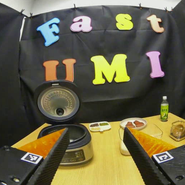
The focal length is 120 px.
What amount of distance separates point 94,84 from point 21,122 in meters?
0.837

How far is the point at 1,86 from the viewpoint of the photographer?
2.486 ft

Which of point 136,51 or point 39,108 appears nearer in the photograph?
point 39,108

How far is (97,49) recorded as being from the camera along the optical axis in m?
1.014

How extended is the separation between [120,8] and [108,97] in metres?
1.121

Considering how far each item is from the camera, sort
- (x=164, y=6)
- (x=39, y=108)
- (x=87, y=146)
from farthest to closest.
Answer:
(x=164, y=6) > (x=39, y=108) > (x=87, y=146)

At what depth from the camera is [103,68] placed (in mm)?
1029

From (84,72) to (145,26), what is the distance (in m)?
0.873

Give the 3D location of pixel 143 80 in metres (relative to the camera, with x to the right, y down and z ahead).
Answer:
(0.477, -0.120, 0.995)

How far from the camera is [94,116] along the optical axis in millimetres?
1046

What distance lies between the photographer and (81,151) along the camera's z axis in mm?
358

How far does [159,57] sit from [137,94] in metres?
0.487

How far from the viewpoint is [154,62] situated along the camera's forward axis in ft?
3.146

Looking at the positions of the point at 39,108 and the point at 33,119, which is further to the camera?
the point at 33,119

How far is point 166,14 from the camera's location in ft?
2.816

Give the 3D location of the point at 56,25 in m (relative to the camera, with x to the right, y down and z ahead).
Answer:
(-0.390, -0.773, 0.963)

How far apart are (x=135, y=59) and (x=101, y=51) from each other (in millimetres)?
335

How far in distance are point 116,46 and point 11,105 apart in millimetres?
1170

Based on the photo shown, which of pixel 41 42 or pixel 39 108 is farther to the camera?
pixel 41 42

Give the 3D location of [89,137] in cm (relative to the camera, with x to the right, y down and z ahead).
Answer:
(-1.3, 20.1, 41.8)

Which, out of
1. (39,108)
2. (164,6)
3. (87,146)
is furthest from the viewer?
(164,6)

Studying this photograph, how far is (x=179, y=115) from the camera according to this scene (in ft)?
3.156

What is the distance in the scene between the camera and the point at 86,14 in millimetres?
946
